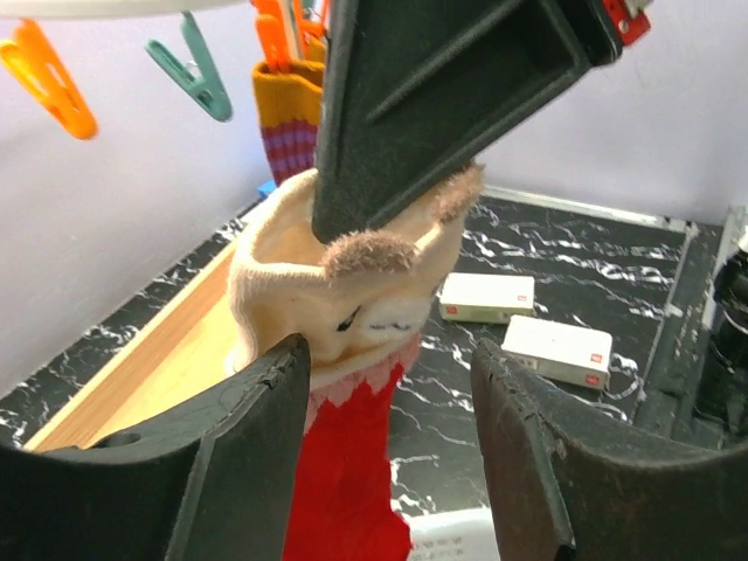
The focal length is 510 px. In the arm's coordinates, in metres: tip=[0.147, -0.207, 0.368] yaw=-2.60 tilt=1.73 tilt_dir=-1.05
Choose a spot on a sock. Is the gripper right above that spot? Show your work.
Sock: pixel (345, 292)
Going straight down, the gripper lands at: (388, 345)
Gap right in the picture ≈ -0.007 m
Gap up in the picture ≈ -0.011 m (measured in the arm's xy plane; from this camera angle, the point appears above the landing spot)
Picture right, in the arm's axes = (cos(yaw), sin(yaw)) = (cos(-2.60), sin(-2.60)) = (-0.857, -0.516)
Picture up, in the arm's axes = (-sin(yaw), cos(yaw)) = (0.516, -0.857)
Move = gap right * picture right + gap up * picture up = -0.007 * (-0.857, -0.516) + (-0.011) * (0.516, -0.857) = (0.000, 0.013) m
Target = tip + move = (0.147, -0.207) + (0.000, 0.013) = (0.147, -0.194) m
Length of the move = sqrt(0.000^2 + 0.013^2) = 0.013 m
Lined up (within 0.02 m)? 0.013 < 0.02, so yes
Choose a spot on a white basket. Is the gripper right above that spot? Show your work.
White basket: pixel (451, 534)
Going straight down, the gripper lands at: (388, 345)
Gap right in the picture ≈ 0.012 m
Gap up in the picture ≈ 0.053 m (measured in the arm's xy plane; from this camera angle, the point appears below the landing spot)
Picture right, in the arm's axes = (cos(yaw), sin(yaw)) = (cos(-2.60), sin(-2.60)) = (-0.857, -0.516)
Picture up, in the arm's axes = (-sin(yaw), cos(yaw)) = (0.516, -0.857)
Move = gap right * picture right + gap up * picture up = 0.012 * (-0.857, -0.516) + 0.053 * (0.516, -0.857) = (0.017, -0.052) m
Target = tip + move = (0.147, -0.207) + (0.017, -0.052) = (0.164, -0.259) m
Length of the move = sqrt(0.017^2 + (-0.052)^2) = 0.055 m
Lined up (within 0.02 m)? 0.055 >= 0.02, so no
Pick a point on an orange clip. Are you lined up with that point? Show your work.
Orange clip: pixel (28, 57)
Going straight down, the gripper lands at: (388, 345)
Gap right in the picture ≈ -0.183 m
Gap up in the picture ≈ 0.171 m
Picture right, in the arm's axes = (cos(yaw), sin(yaw)) = (cos(-2.60), sin(-2.60)) = (-0.857, -0.516)
Picture up, in the arm's axes = (-sin(yaw), cos(yaw)) = (0.516, -0.857)
Move = gap right * picture right + gap up * picture up = -0.183 * (-0.857, -0.516) + 0.171 * (0.516, -0.857) = (0.245, -0.052) m
Target = tip + move = (0.147, -0.207) + (0.245, -0.052) = (0.392, -0.259) m
Length of the move = sqrt(0.245^2 + (-0.052)^2) = 0.250 m
Lined up (within 0.02 m)? 0.250 >= 0.02, so no
